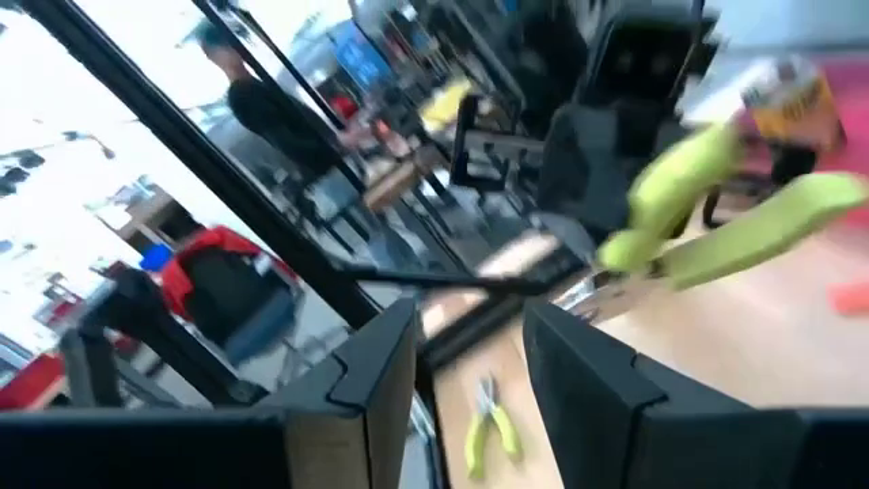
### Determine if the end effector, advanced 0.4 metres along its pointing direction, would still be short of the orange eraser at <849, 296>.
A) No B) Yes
A

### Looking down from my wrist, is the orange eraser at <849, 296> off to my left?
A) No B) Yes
A

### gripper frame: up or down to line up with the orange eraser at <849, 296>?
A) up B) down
B

